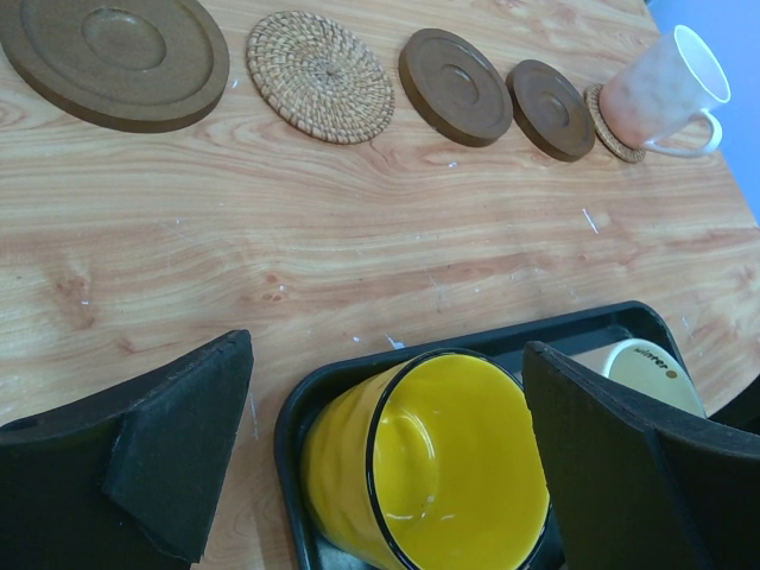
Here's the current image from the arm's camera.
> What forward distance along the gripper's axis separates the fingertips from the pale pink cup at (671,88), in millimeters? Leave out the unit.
345
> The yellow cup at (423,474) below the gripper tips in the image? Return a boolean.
true
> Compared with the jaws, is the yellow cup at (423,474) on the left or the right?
right
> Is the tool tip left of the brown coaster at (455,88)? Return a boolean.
true
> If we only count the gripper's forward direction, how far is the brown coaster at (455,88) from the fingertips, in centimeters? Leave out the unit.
29.1
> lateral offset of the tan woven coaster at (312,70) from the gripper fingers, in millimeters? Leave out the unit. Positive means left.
55
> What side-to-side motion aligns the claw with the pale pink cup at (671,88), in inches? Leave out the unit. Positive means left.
-10.2
